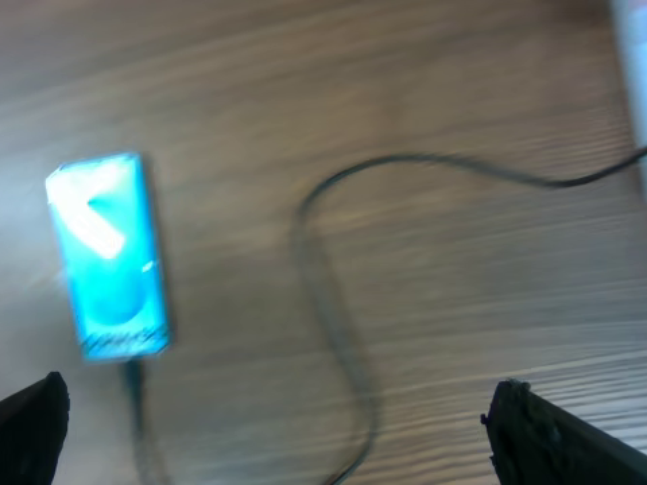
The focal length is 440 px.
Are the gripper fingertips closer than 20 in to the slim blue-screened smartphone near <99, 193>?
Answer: Yes.
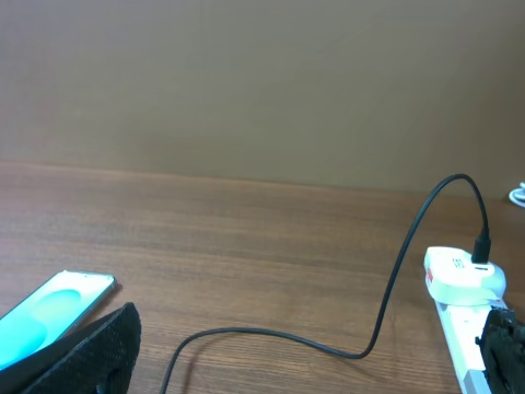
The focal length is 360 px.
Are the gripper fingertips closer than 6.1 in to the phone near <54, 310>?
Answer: No.
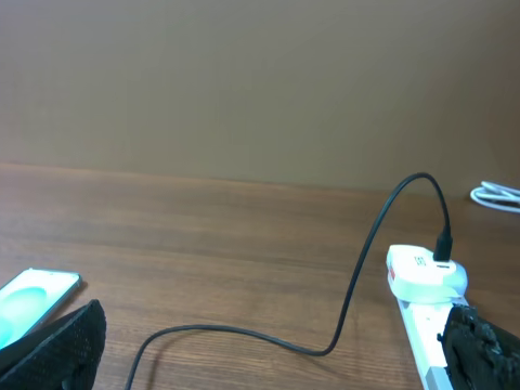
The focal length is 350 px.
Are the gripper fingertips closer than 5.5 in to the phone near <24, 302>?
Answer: No.
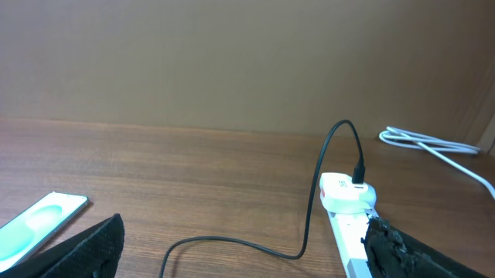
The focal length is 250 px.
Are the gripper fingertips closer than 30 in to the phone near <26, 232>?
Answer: Yes.
